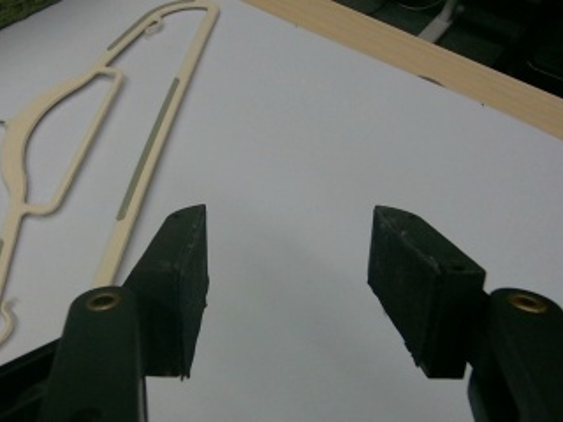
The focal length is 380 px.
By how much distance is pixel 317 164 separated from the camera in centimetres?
30.5

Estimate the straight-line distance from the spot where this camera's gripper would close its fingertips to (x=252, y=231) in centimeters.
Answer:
15.6

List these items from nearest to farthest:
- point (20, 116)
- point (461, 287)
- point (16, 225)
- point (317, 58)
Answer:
point (461, 287), point (16, 225), point (20, 116), point (317, 58)

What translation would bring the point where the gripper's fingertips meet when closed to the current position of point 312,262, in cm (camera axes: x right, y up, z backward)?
(1.9, -2.8, -14.6)

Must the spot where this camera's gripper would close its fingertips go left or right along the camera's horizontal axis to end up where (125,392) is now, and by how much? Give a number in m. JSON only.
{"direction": "left", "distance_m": 0.021}

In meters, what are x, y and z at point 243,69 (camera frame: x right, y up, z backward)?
(-0.036, 0.134, -0.358)

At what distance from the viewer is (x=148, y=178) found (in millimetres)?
282

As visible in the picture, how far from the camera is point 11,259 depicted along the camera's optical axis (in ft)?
0.780

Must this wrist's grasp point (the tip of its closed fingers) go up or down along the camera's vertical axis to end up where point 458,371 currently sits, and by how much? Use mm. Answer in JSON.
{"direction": "down", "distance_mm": 25}

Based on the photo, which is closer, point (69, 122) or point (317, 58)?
point (69, 122)

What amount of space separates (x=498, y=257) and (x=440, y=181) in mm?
69

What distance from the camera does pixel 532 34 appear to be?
0.839 m

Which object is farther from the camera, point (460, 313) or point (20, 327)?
point (20, 327)

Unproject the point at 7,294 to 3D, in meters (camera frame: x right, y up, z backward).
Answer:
(-0.170, -0.052, -0.225)

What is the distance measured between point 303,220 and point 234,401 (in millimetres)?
126

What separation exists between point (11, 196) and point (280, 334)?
0.702 ft

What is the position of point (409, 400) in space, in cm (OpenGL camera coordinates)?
(7.1, -10.6, -21.9)

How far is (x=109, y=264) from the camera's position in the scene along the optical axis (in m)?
0.242

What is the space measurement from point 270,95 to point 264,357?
223 millimetres

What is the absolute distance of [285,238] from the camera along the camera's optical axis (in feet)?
0.875

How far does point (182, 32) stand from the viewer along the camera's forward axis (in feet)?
1.250

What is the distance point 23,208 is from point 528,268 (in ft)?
1.161

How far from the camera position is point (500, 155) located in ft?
1.076

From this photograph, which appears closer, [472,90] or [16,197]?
[16,197]

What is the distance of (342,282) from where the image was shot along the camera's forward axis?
253 mm

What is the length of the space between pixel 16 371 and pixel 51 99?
1.062ft

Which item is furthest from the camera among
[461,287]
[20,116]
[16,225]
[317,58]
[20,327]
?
[317,58]
